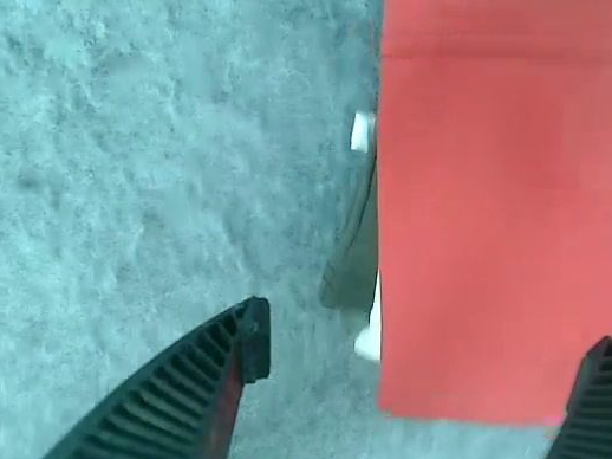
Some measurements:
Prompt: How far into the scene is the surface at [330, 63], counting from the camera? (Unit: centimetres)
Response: Approximately 22.3 cm.

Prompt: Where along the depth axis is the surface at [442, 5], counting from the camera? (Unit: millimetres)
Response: It's roughly 159 mm from the lens.

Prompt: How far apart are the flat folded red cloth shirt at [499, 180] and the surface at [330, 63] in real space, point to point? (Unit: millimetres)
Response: Best guess: 90 mm.

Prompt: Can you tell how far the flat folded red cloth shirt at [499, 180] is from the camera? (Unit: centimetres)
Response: Maybe 17.5 cm.

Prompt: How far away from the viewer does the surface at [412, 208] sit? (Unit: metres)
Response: It's about 0.180 m away.

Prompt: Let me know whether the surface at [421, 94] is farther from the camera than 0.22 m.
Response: No

